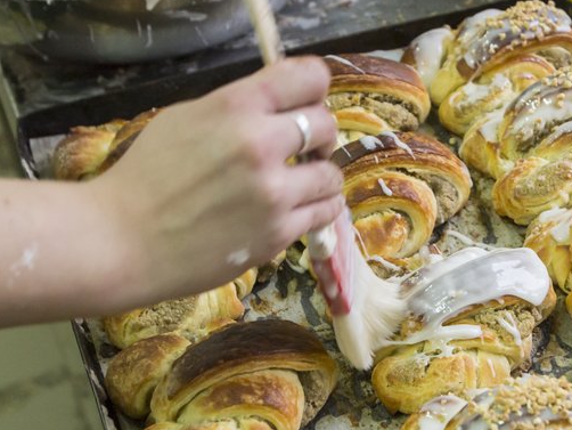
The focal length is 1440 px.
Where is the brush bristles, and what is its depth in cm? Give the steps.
Location: (368, 314)
Endpoints: (358, 248), (361, 370)
Size in pixels = sqrt((361 - 358)^2 + (370 - 248)^2) = 122 px
Actual size ≈ 6.2 cm
Distance from the camera = focal length * actual size / size in pixels = 1440 * 6.2 / 122 = 73.2 cm
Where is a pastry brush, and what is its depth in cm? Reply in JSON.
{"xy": [332, 242], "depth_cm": 65.6}
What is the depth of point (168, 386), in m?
0.720
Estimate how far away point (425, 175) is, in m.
0.835
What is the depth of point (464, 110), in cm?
89.7
